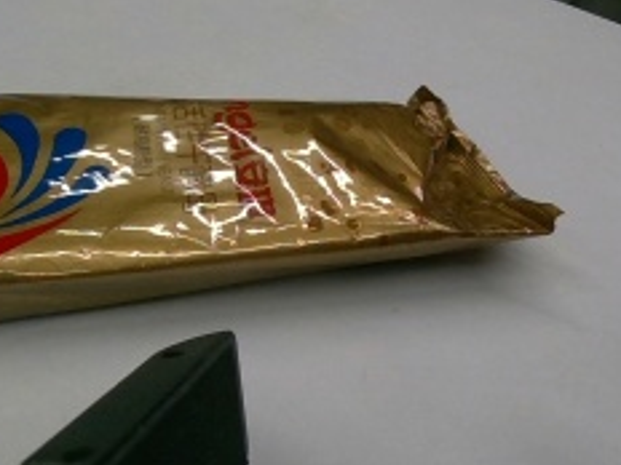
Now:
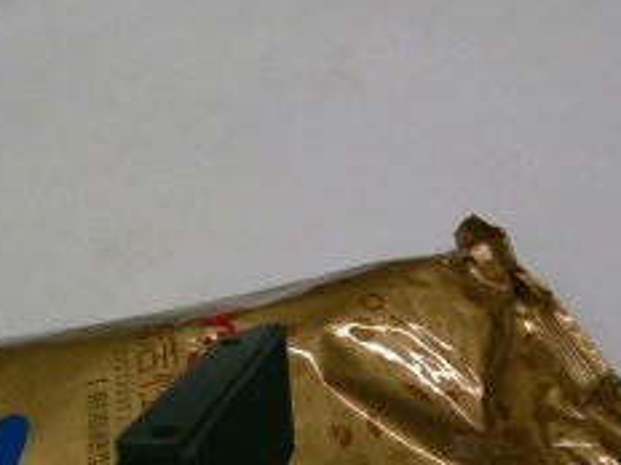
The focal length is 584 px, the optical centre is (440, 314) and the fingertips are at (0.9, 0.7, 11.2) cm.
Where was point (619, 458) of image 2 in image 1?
[516, 221]
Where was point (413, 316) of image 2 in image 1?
[378, 126]
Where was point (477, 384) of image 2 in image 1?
[419, 175]
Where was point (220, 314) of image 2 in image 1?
[236, 100]
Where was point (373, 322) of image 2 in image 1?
[350, 121]
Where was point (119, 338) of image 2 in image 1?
[156, 101]
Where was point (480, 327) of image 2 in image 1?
[426, 141]
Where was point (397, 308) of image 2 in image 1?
[367, 119]
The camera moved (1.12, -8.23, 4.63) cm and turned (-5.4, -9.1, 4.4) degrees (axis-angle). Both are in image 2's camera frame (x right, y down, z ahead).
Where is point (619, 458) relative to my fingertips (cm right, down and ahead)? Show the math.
Match in image 1: (516, 221)
Lens distortion: small
With the camera's turn undone = (516, 221) rotated by (5.4, 9.1, -4.4) degrees = (606, 150)
Parallax in y = 150 - 458 = -308 px
Pixels from centre = 150 - 314 = -164 px
Depth = (focal length * move down - pixels from centre * move ahead) / parallax = (584 * (-8.23) - (-164) * 4.63) / (-308) = (-4806.32 - (-759.32)) / (-308) = -4047 / (-308) = 13.1 cm
Right of the camera = (x - centre x) * depth / focal length = (619 - 440) * 13.1 / 584 = 4.0 cm
Down from the camera = (y - centre y) * depth / focal length = (458 - 314) * 13.1 / 584 = 3.2 cm
Offset = (right, down, depth) - fingertips = (4.0, 3.2, 13.1) - (0.9, 0.7, 11.2) = (3.1, 2.5, 1.9) cm
Would closing now pinch that exact spot? no
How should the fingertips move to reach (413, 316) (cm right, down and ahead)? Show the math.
Match in image 1: (378, 126)
Lens distortion: small
With the camera's turn undone = (378, 126) rotated by (5.4, 9.1, -4.4) degrees = (454, 66)
Parallax in y = 66 - 316 = -250 px
Pixels from centre = 66 - 314 = -248 px
Depth = (focal length * move down - pixels from centre * move ahead) / parallax = (584 * (-8.23) - (-248) * 4.63) / (-250) = (-4806.32 - (-1148.24)) / (-250) = -3658.08 / (-250) = 14.6 cm
Right of the camera = (x - centre x) * depth / focal length = (413 - 440) * 14.6 / 584 = -0.7 cm
Down from the camera = (y - centre y) * depth / focal length = (316 - 314) * 14.6 / 584 = 0.0 cm
Offset = (right, down, depth) - fingertips = (-0.7, 0.0, 14.6) - (0.9, 0.7, 11.2) = (-1.6, -0.7, 3.4) cm
Would closing now pinch that exact spot? no
